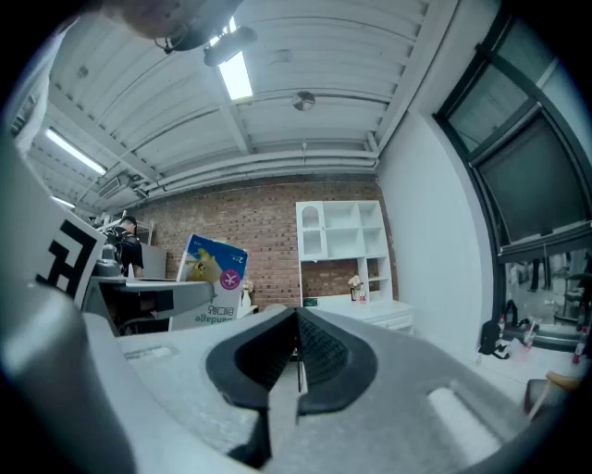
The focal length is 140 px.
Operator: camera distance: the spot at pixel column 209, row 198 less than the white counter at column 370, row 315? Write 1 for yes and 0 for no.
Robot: 0
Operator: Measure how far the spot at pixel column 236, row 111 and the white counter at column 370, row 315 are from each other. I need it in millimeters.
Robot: 2525 millimeters
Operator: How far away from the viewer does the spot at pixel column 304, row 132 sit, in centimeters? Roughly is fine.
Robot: 172 centimeters
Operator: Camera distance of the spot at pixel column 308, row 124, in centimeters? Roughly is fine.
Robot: 159 centimeters
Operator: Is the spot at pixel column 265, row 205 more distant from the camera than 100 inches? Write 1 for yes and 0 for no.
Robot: 0
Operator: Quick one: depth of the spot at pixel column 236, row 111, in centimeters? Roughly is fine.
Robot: 124 centimeters
